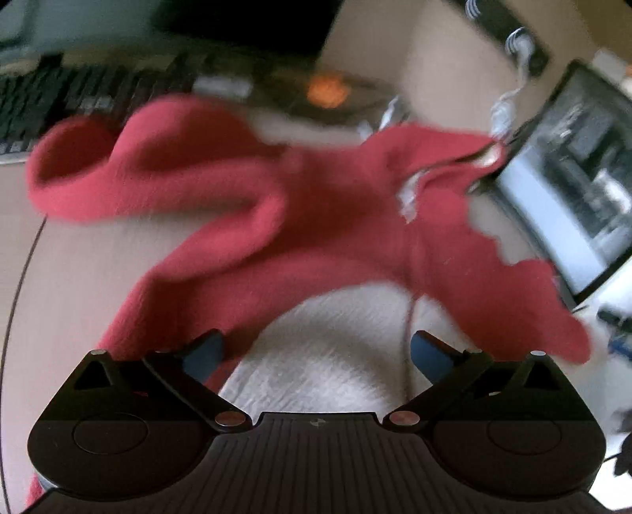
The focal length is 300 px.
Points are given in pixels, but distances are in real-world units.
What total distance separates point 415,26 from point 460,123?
239 millimetres

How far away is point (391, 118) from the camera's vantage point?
1.297ft

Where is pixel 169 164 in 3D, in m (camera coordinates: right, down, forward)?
(-0.094, -0.062, 0.159)

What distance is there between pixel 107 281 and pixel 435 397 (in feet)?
0.591

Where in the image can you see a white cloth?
[332,356]

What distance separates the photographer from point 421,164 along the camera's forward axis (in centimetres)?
34.1

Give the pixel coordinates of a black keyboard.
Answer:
(59, 99)

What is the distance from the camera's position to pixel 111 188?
13.4 centimetres

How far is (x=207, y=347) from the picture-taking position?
0.114 m

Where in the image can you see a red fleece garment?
(316, 206)

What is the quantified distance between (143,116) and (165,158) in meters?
0.040

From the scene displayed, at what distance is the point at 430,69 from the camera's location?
405mm

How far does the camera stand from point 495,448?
45mm

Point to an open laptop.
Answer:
(573,190)

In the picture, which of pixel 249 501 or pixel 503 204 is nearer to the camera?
pixel 249 501

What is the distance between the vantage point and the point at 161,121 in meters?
0.154

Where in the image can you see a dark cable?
[20, 285]

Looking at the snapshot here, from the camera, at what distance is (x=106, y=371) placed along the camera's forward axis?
6.7 cm

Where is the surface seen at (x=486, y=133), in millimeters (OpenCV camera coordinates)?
(375, -294, 539)

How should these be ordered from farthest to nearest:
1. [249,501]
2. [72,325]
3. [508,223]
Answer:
[508,223], [72,325], [249,501]

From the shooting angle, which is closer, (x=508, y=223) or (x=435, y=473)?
(x=435, y=473)

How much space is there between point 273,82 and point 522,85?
0.533m
